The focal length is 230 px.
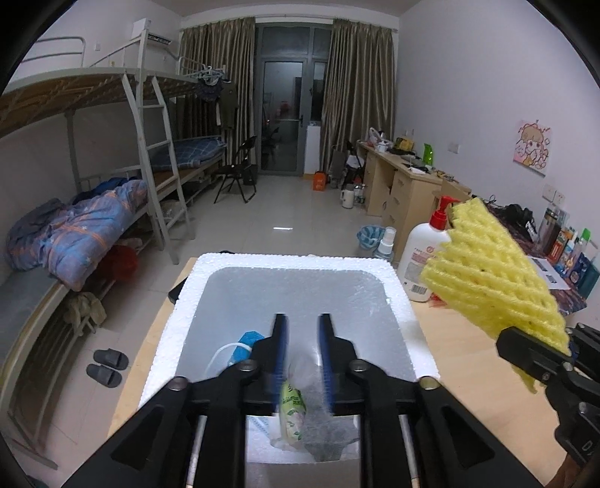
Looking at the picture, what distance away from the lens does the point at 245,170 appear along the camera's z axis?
9.231ft

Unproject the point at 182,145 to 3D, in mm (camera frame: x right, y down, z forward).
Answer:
(-1655, -1606, 2588)

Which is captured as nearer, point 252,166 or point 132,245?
point 132,245

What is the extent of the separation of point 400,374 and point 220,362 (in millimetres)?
132

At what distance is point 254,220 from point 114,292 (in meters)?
1.45

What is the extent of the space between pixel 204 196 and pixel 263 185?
87.2 cm

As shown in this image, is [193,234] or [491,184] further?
[193,234]

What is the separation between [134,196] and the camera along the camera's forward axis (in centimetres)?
110.7

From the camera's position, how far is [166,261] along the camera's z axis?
1590 mm

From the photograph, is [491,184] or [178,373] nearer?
[178,373]

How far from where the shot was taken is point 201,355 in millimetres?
139

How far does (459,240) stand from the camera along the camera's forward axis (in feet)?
0.29

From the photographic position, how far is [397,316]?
150 millimetres

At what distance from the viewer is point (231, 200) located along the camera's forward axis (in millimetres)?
2615

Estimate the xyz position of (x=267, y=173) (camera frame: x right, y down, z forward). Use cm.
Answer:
(-56.2, -142.8, 353.4)

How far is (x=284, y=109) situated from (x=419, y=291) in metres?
3.52

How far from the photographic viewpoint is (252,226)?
83.27 inches

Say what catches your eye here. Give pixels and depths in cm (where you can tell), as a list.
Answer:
- small plastic-wrapped packet (294, 407): 18.2 cm
- white cord (243, 346)
